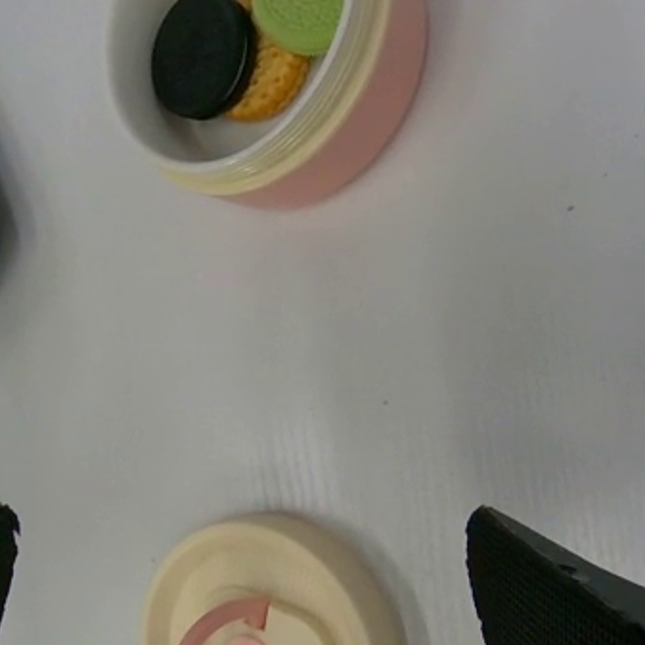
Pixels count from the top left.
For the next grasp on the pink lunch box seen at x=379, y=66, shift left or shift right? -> Right
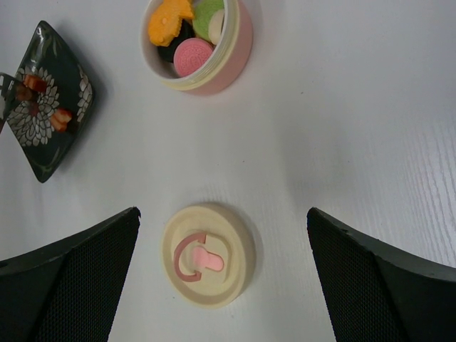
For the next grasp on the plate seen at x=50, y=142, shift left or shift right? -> Left
